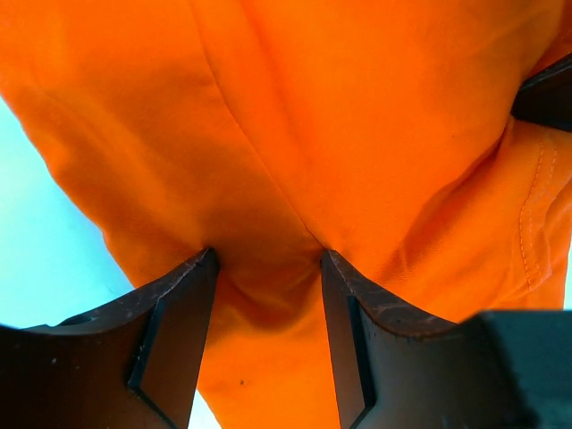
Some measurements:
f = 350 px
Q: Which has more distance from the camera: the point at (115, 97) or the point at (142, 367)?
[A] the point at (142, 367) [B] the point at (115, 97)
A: B
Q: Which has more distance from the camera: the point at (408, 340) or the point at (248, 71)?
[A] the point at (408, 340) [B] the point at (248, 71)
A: B
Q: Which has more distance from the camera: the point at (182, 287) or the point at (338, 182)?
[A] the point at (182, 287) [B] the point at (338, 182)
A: B
